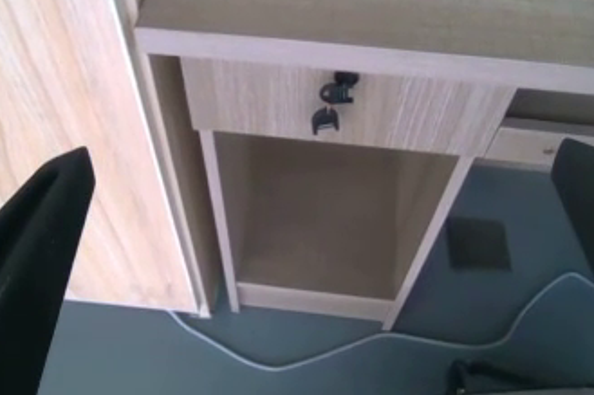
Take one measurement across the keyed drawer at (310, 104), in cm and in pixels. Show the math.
Physical size ≈ 28.5 cm
Edge pixels: (189, 94), (498, 121)
Size in the image = √((498 − 189)² + (121 − 94)²) = 310 px
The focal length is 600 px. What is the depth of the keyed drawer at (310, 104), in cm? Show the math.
Depth = focal length × physical size / size in the image = 600 × 28.5 / 310 = 55.2 cm
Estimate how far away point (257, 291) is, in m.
1.004
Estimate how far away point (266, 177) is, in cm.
108.1
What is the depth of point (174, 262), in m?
0.834
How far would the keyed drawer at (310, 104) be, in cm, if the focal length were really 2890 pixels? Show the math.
Depth = focal length × physical size / size in the image = 2890 × 28.5 / 310 = 265.7 cm
